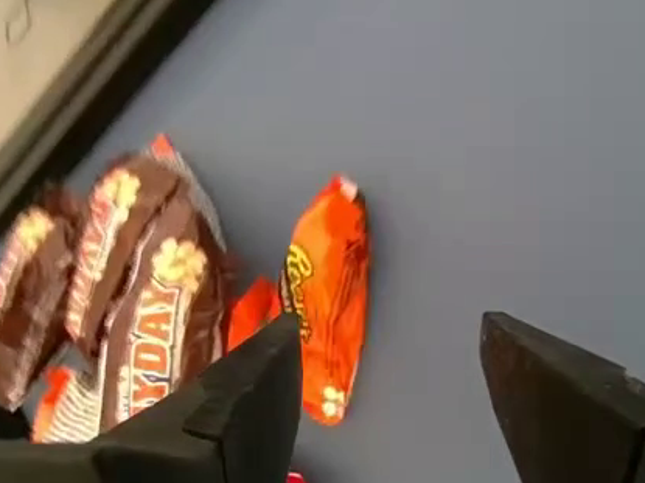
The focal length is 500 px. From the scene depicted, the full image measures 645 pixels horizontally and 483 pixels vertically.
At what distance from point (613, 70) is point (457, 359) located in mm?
101

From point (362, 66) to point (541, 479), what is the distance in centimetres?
14.9

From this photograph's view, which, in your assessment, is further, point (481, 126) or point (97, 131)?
point (97, 131)

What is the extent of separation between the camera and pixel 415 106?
174 mm

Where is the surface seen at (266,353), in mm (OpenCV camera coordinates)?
(-9, 19, 84)

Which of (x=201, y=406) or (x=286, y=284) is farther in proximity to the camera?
(x=286, y=284)

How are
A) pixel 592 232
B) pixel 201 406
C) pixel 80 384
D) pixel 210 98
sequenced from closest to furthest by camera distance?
pixel 201 406 < pixel 592 232 < pixel 80 384 < pixel 210 98

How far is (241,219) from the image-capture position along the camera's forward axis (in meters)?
0.20

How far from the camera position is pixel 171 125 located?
21.7cm

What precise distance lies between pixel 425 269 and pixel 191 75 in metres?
0.13

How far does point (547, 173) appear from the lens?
0.506 feet

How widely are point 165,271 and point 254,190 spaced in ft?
0.17

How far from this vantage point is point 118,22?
0.691 ft

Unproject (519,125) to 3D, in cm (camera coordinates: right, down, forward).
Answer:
(6.3, -3.7, 15.9)

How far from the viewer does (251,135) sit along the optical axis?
0.658 feet

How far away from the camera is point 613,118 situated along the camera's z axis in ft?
0.49

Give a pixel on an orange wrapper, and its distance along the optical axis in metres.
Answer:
(327, 300), 0.156 metres

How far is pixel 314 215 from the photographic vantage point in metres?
0.16
